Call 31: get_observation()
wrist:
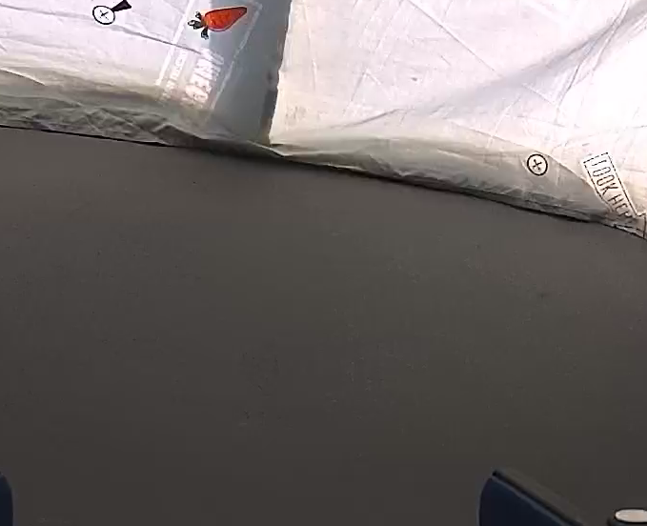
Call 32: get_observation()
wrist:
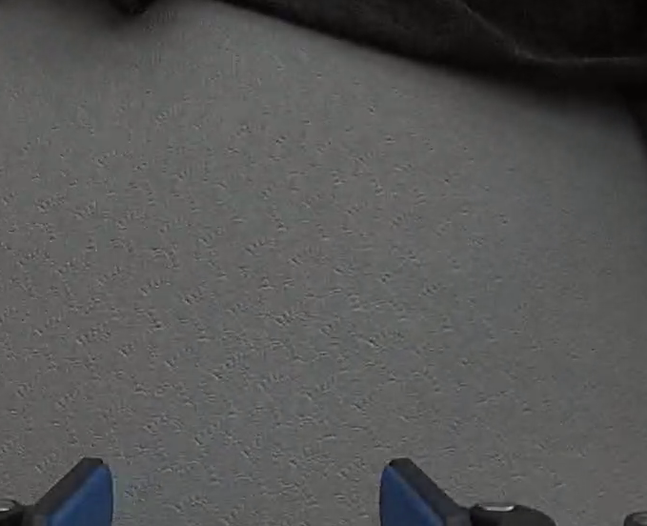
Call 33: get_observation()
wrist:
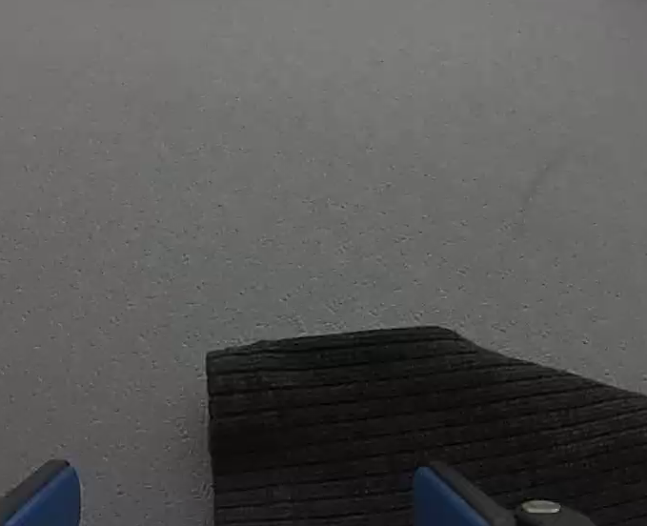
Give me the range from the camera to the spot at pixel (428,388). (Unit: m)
~0.186 m.
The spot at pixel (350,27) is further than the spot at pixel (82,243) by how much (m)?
~0.071 m.
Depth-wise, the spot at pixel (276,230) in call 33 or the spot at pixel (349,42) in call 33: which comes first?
The spot at pixel (276,230) in call 33.
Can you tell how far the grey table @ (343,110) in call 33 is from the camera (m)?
~0.267 m.
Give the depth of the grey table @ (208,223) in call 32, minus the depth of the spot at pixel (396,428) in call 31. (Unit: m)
-0.348 m.
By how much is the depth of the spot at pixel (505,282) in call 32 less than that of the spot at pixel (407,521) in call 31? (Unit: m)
0.274 m.
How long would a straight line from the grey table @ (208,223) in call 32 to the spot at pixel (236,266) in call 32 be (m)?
~0.017 m.
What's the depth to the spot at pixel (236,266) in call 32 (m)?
~0.212 m.
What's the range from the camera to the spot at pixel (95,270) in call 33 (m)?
~0.221 m.
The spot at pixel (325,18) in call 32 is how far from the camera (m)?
~0.244 m.
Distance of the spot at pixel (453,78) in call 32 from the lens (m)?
~0.245 m.
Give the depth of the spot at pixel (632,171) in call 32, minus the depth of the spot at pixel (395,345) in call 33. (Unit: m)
0.043 m.
